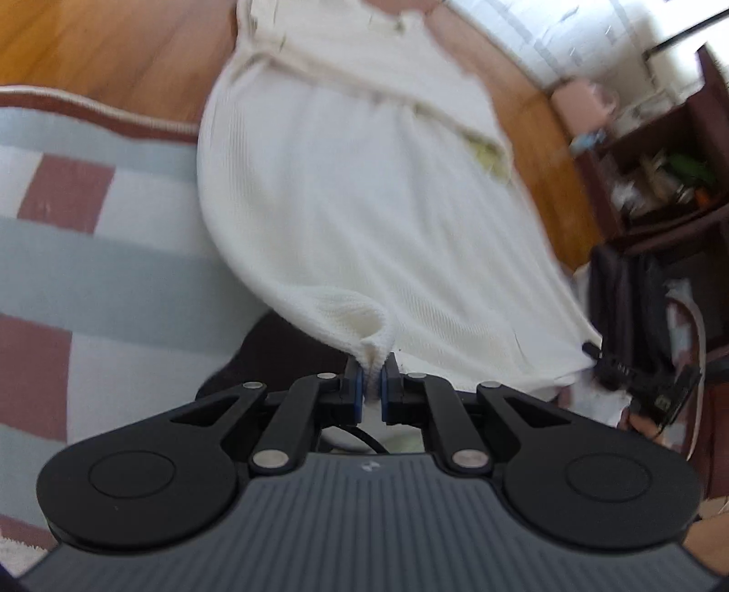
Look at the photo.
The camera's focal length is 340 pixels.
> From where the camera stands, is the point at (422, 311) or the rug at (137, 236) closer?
Pretty sure it's the rug at (137, 236).
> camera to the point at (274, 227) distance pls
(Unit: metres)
The depth is 0.230 m.
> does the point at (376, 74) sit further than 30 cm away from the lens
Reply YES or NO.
YES
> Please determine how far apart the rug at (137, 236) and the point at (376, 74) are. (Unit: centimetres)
I'd say 34.1 cm.
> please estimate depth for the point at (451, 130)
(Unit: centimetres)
Depth: 45.2 cm.
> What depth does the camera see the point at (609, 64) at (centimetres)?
The camera is 96.7 cm from the point at (609, 64).
